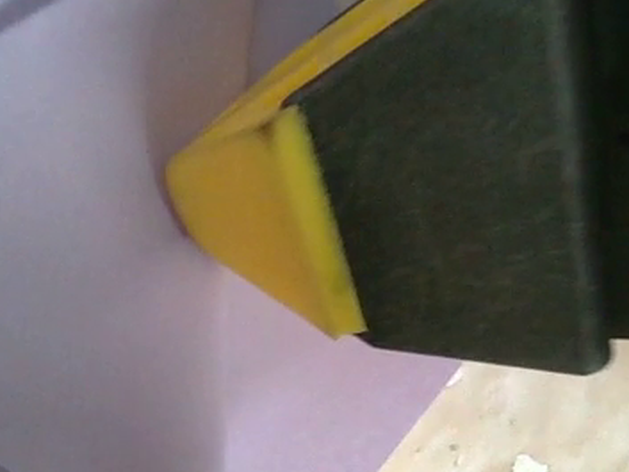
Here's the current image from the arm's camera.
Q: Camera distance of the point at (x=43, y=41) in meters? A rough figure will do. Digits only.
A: 0.11
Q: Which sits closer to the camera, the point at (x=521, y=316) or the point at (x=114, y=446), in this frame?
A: point at (x=521, y=316)
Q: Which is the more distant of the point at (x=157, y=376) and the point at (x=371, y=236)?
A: point at (x=157, y=376)
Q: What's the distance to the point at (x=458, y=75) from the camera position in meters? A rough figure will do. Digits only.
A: 0.08
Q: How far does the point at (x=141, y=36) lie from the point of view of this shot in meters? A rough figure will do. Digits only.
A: 0.12
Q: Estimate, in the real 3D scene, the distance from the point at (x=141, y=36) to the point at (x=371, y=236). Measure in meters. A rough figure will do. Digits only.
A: 0.06
